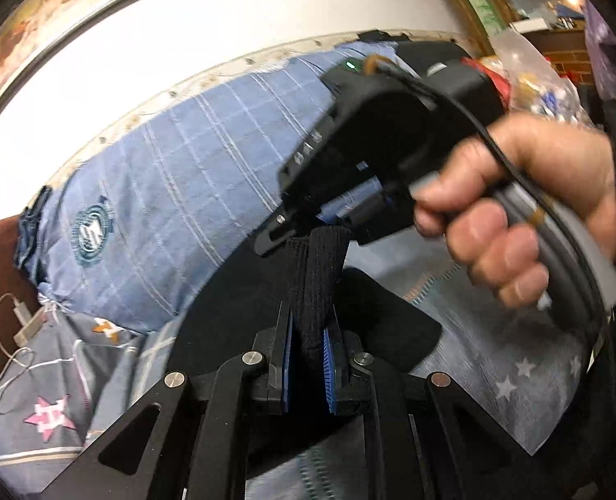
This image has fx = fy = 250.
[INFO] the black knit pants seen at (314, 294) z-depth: 10 cm
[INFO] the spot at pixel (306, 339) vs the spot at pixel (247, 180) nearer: the spot at pixel (306, 339)
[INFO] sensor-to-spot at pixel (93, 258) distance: 40 cm
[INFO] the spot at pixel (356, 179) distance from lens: 14 cm
